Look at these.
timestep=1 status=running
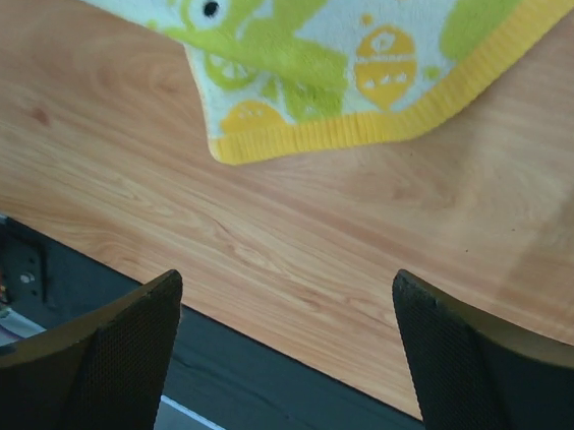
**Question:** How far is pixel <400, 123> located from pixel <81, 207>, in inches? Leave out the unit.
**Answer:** 10.7

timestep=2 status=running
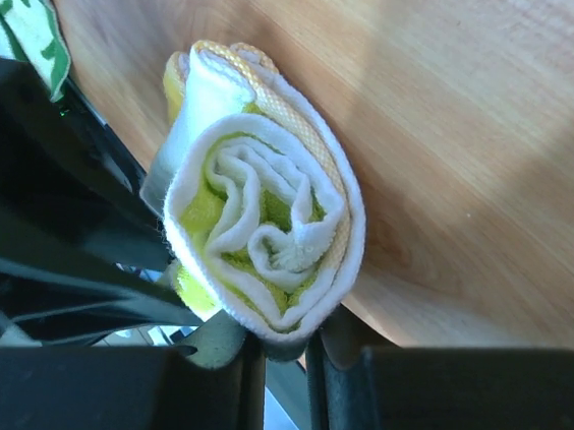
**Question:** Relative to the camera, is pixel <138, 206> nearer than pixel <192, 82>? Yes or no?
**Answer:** no

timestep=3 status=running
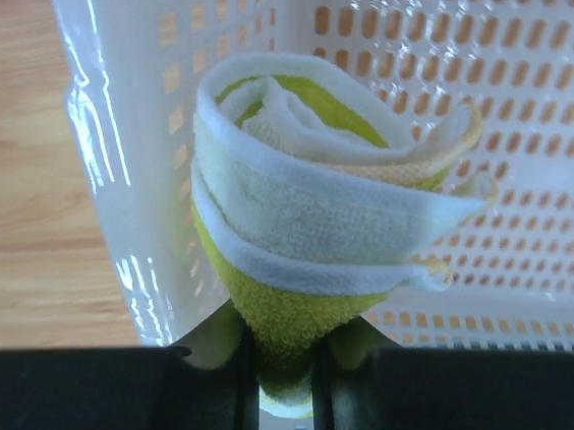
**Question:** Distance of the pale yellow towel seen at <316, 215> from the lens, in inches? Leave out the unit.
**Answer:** 2.9

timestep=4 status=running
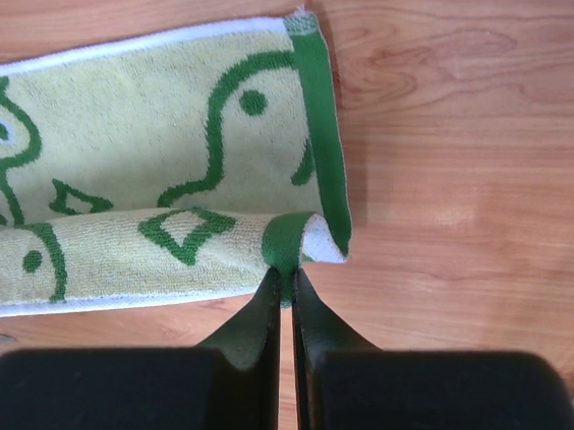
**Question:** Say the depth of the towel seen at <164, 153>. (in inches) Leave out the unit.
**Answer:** 8.4

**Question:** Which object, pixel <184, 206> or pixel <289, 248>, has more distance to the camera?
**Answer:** pixel <184, 206>

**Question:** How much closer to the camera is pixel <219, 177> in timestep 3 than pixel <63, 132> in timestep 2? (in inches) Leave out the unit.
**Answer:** 3.2

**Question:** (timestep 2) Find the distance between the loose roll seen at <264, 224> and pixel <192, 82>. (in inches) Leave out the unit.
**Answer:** 2.0

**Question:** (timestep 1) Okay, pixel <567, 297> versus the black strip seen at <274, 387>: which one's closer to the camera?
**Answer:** pixel <567, 297>

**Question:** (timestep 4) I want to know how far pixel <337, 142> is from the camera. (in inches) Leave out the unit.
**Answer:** 7.3

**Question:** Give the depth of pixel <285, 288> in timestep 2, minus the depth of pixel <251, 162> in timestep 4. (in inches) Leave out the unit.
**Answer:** -4.0

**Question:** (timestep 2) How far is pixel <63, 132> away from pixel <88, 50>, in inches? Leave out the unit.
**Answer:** 5.2

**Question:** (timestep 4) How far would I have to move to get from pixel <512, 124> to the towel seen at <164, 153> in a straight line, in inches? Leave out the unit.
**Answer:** 6.6

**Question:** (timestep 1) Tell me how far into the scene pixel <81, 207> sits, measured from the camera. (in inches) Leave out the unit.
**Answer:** 13.2

